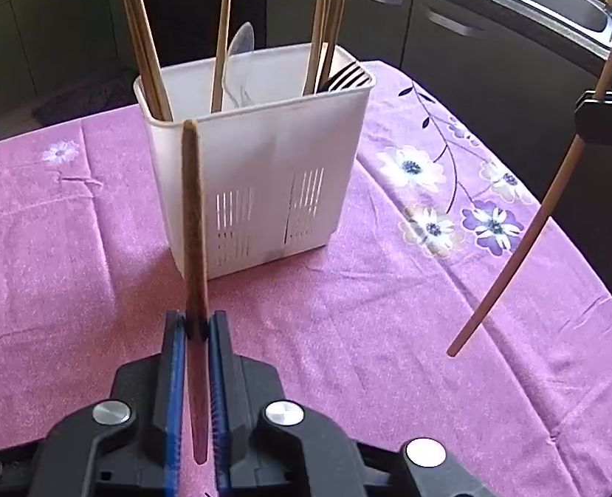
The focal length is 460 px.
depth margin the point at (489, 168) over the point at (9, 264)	15 cm
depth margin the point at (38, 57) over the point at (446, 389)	110 cm
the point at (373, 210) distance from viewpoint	42 cm
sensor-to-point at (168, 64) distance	151 cm
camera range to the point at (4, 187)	39 cm
